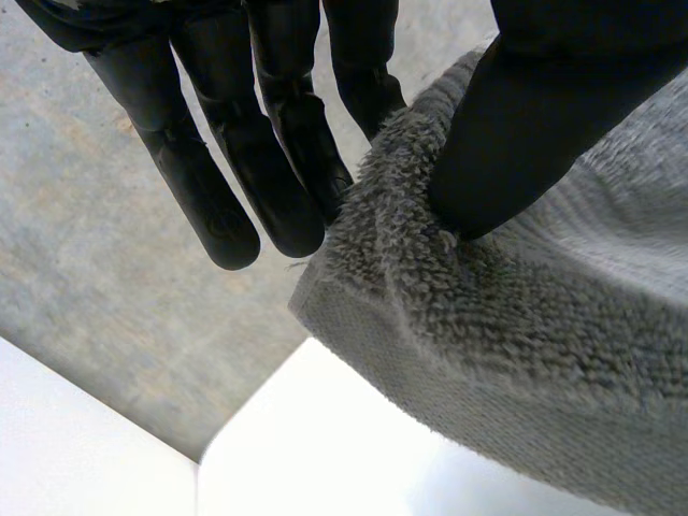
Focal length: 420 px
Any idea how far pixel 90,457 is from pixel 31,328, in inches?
7.8 inches
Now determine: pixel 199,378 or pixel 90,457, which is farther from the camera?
pixel 199,378
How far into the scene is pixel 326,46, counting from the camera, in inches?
24.7 inches
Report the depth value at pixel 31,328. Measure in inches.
22.6 inches
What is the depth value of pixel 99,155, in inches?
22.1 inches
